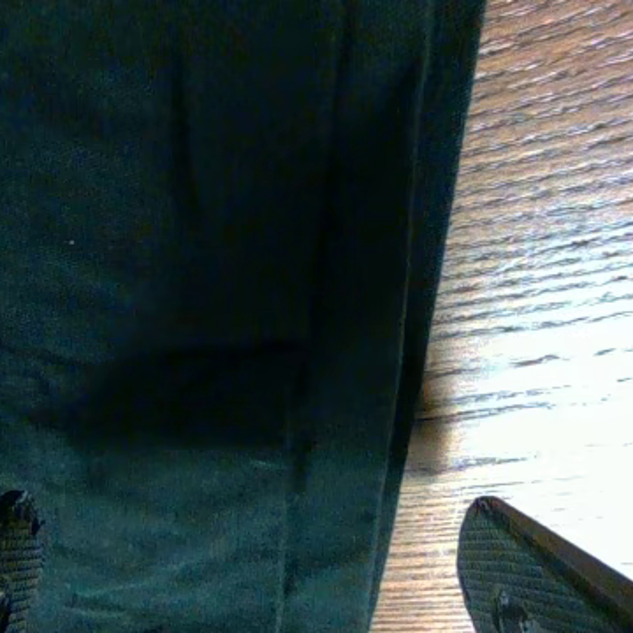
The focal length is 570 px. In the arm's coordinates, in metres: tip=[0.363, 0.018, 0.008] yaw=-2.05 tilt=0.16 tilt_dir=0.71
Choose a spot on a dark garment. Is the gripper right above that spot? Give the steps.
Dark garment: at (69, 220)
Where the gripper would land: (262, 465)
Error right in the picture ≈ -0.033 m
Error up in the picture ≈ 0.046 m
Picture right, in the arm's axes = (cos(yaw), sin(yaw)) = (cos(-2.05), sin(-2.05)) = (-0.461, -0.887)
Picture up, in the arm's axes = (-sin(yaw), cos(yaw)) = (0.887, -0.461)
Move = error right * picture right + error up * picture up = -0.033 * (-0.461, -0.887) + 0.046 * (0.887, -0.461) = (0.056, 0.008) m
New position = tip + move = (0.363, 0.018) + (0.056, 0.008) = (0.419, 0.026) m
Distance to move = sqrt(0.056^2 + 0.008^2) = 0.057 m
Lined up (within 0.02 m)? 0.057 >= 0.02, so no
